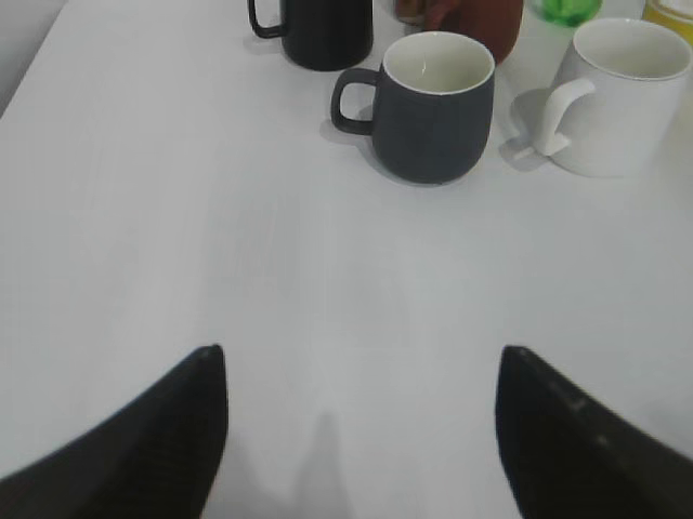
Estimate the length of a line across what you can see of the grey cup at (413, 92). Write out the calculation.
Physical size ≈ 10.9 cm
Edges: (399, 177), (425, 31)
Size in the image = √((425 − 399)² + (177 − 31)²) = 148 px
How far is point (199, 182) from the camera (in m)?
0.411
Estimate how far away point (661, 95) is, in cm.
36.0
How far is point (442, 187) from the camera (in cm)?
40.3
